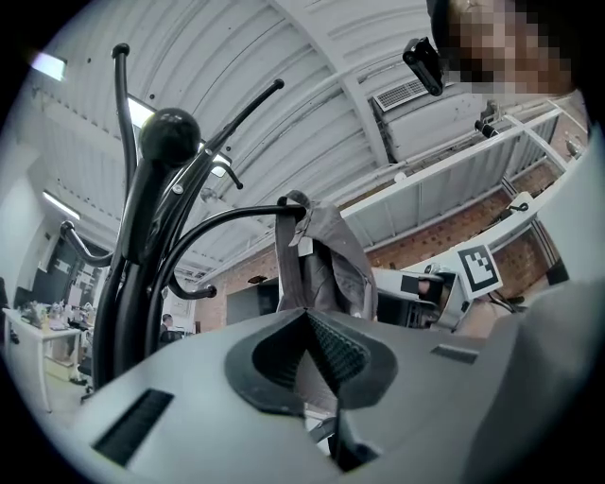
Q: camera to the surface at (297,163) longer than camera to the surface at (218,155)? Return a boolean.
A: True
Q: Depth to the surface at (252,129), please. Give it in m. Reply in plain English.
A: I'd say 1.13 meters.
Q: What depth would a depth sensor at the camera report for the surface at (279,137)? Give it in m. Reply in plain English.
A: 1.26 meters or so.
